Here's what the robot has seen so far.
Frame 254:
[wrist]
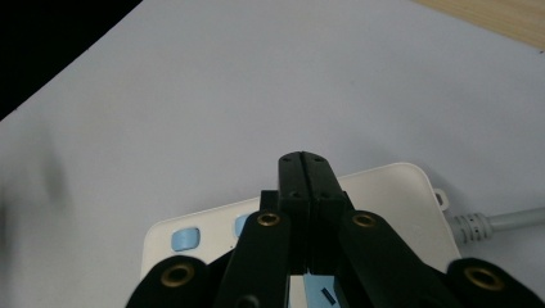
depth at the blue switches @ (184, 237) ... 16.3 cm.
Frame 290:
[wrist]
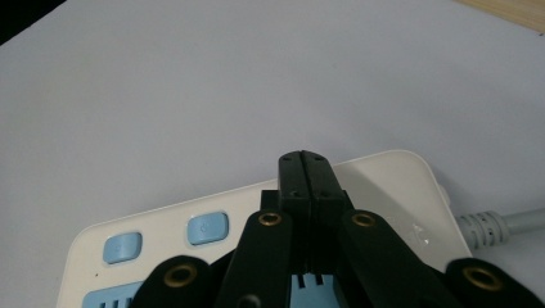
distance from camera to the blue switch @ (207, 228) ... 11.6 cm.
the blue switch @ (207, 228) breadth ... 1.1 cm.
